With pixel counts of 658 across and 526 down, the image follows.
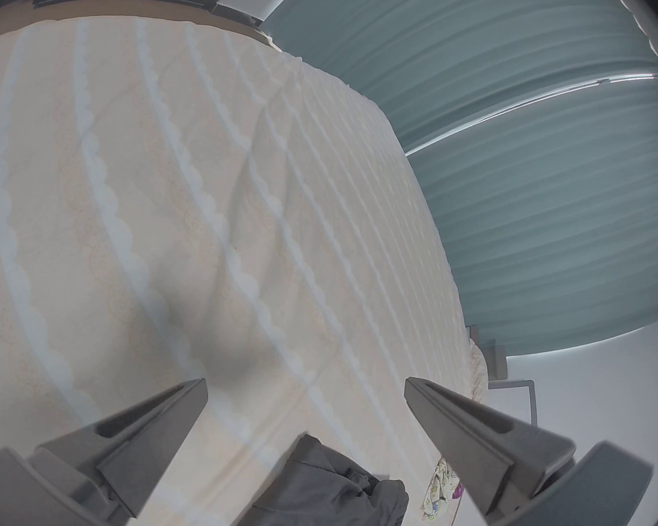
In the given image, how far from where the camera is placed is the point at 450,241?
136.9 centimetres

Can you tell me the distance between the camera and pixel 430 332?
22.24 inches

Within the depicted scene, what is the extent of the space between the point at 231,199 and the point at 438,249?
0.959m

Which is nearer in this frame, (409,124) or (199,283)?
(199,283)

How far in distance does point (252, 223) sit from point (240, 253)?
0.035 meters

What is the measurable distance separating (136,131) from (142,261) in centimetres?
11.3

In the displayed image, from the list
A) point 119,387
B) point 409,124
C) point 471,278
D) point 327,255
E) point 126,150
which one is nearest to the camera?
point 119,387

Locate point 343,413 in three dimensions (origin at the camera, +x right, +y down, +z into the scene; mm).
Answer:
(21, 177, 221)

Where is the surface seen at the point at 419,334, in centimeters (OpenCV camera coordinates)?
(21.8, 16.6, 48.1)

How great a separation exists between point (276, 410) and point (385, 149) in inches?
31.15

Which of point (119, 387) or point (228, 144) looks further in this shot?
point (228, 144)

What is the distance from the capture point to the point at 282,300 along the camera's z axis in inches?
7.79

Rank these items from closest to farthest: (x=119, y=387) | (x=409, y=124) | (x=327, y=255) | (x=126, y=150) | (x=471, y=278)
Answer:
(x=119, y=387)
(x=126, y=150)
(x=327, y=255)
(x=409, y=124)
(x=471, y=278)

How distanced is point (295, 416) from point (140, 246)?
194 mm

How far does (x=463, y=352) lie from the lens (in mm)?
957

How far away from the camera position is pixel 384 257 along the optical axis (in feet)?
1.354

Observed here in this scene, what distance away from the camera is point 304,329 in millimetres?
211

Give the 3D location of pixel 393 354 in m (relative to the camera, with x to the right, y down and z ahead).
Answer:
(0.116, 0.157, 0.353)

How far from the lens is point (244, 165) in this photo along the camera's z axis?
0.201m

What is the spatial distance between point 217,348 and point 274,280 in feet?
0.264

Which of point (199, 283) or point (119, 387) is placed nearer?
point (119, 387)

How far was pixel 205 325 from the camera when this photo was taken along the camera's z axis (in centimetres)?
13.6

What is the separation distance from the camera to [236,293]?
0.163m
